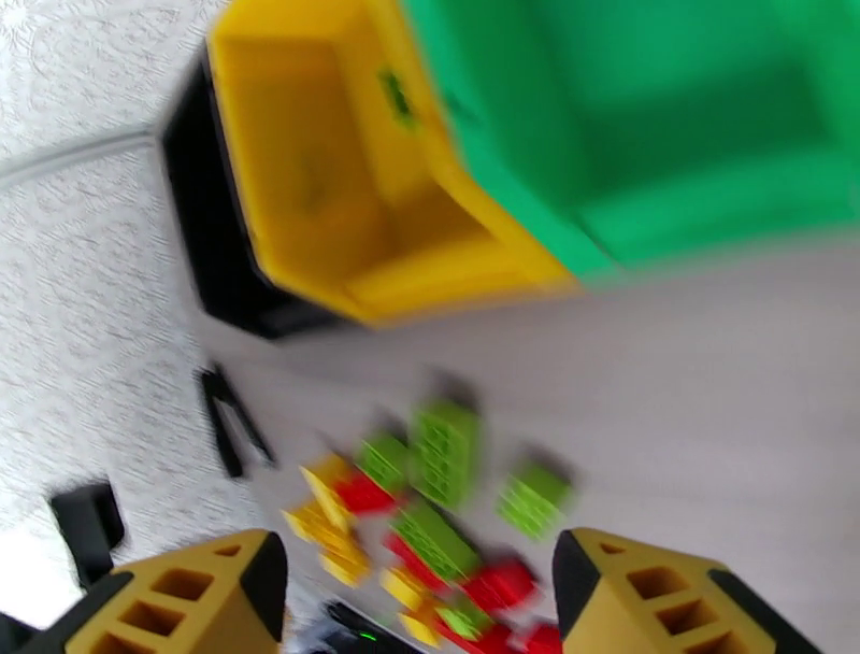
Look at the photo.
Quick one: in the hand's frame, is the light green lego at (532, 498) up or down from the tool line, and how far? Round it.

Down: 9 cm

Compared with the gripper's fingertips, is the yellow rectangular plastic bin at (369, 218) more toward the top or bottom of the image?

Top

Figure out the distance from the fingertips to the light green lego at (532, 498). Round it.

About 14 cm

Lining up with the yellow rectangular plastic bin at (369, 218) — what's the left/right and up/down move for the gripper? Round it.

Left: 3 cm / up: 3 cm

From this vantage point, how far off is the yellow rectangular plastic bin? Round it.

About 22 cm

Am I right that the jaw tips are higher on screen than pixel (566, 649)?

Yes

